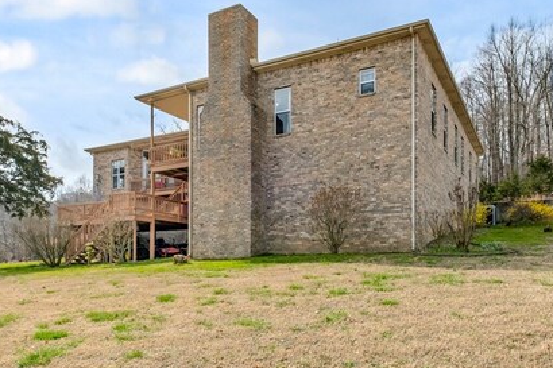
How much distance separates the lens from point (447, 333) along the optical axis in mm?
5404

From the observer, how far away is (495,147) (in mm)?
36070

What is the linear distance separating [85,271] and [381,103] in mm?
11027

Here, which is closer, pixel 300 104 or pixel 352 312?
pixel 352 312

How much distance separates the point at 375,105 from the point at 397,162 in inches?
78.0

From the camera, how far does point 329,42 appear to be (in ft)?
47.7

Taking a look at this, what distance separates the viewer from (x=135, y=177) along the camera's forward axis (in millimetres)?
25520

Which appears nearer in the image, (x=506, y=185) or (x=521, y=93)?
(x=506, y=185)

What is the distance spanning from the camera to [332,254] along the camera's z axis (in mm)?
13829

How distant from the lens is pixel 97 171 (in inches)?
1054

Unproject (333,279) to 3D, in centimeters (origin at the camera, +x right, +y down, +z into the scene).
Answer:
(121, 199, 924)

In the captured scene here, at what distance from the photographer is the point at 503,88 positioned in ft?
122

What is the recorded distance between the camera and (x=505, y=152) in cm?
3739

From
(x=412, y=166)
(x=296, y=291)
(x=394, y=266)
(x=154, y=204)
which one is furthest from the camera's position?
(x=154, y=204)

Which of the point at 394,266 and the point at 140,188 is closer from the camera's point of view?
the point at 394,266

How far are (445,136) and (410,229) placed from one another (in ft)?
22.7

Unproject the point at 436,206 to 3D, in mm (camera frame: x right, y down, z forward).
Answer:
(5862, 824, 16091)

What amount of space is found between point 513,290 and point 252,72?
11740 millimetres

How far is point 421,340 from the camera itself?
5.24m

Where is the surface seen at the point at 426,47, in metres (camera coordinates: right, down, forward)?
(5.04, -4.57, 14.53)

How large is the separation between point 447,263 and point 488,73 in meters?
32.3

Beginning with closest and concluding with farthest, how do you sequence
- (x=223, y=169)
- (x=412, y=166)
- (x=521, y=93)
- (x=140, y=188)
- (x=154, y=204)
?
(x=412, y=166) < (x=223, y=169) < (x=154, y=204) < (x=140, y=188) < (x=521, y=93)

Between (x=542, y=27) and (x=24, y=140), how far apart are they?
39.6m
